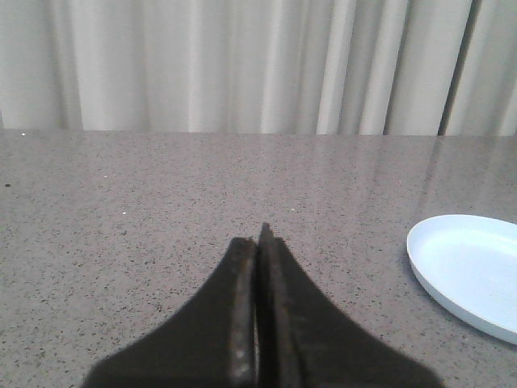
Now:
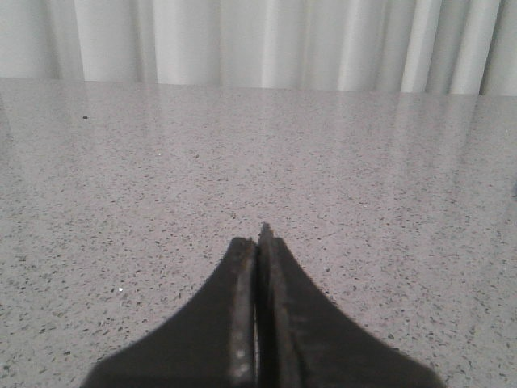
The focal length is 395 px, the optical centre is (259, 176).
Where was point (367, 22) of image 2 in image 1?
[284, 74]
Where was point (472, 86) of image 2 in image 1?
[377, 129]
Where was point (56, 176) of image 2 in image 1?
out of view
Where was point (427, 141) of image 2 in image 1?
[334, 199]
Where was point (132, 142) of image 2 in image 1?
[58, 219]
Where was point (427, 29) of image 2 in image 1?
[337, 82]
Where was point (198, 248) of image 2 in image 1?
hidden
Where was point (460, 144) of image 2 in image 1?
[360, 202]
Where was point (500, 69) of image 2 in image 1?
[400, 114]
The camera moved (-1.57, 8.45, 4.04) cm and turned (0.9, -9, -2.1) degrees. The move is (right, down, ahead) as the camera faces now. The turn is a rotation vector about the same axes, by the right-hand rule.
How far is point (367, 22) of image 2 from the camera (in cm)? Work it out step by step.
In image 1: (284, 74)
Lens distortion: small
Without the rotation = (284, 74) rotated by (-0.9, 9, 2.1) degrees = (351, 80)
Shift in y = 80 - 22 = 58 px
Pixels from centre = 80 - 176 = -96 px
Depth = (focal length * move down - pixels from centre * move ahead) / shift = (395 * 8.45 - (-96) * 4.04) / 58 = (3337.75 - (-387.84)) / 58 = 3725.59 / 58 = 64.2 cm
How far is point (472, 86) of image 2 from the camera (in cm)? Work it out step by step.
In image 1: (377, 129)
Lens distortion: small
Without the rotation = (377, 129) rotated by (-0.9, 9, 2.1) degrees = (450, 138)
Shift in y = 138 - 86 = 52 px
Pixels from centre = 138 - 176 = -38 px
Depth = (focal length * move down - pixels from centre * move ahead) / shift = (395 * 8.45 - (-38) * 4.04) / 52 = (3337.75 - (-153.52)) / 52 = 3491.27 / 52 = 67.1 cm
